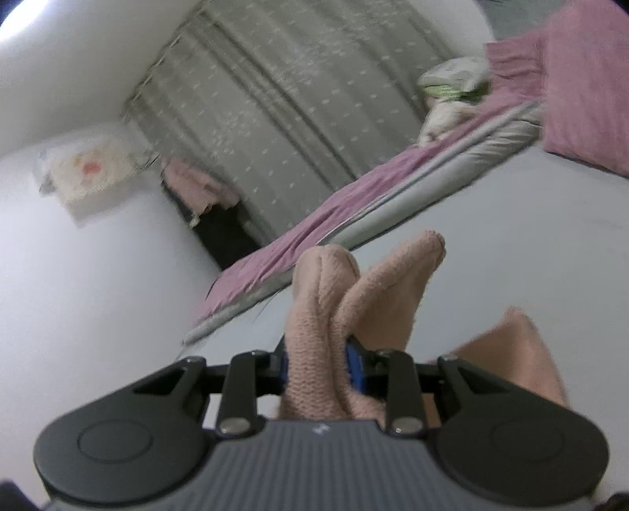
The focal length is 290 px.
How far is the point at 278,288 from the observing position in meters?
1.05

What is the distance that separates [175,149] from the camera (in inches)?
100.48

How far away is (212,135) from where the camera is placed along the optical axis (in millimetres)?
2372

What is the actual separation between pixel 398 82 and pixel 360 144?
596 millimetres

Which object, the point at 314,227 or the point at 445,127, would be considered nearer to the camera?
the point at 445,127

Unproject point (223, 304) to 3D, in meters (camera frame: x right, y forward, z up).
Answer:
(-0.409, 1.187, -0.138)

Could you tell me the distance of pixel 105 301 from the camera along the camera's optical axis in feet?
5.71

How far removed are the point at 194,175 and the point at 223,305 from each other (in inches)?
72.80

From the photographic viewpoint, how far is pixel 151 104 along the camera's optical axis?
2337 mm

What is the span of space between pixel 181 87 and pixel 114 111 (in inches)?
36.21

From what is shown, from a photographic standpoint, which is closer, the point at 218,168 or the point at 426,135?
the point at 426,135

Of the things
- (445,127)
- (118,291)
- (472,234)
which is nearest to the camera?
(472,234)

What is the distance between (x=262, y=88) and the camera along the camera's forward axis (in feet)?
6.66

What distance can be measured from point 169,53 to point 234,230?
6.587 feet

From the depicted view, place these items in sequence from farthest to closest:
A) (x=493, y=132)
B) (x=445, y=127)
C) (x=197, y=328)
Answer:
1. (x=197, y=328)
2. (x=445, y=127)
3. (x=493, y=132)

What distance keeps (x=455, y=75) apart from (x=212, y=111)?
6.679 ft

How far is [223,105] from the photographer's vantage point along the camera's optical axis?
2.19 m

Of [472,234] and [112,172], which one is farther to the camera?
[112,172]

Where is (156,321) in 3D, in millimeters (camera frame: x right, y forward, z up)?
(-1270, 2006, -386)

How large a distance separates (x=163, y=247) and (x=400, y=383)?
269.9 cm

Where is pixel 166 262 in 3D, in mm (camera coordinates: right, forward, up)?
(-1341, 2323, 81)

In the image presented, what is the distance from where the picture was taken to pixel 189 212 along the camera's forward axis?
2.52 metres

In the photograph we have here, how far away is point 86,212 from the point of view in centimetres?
184.9
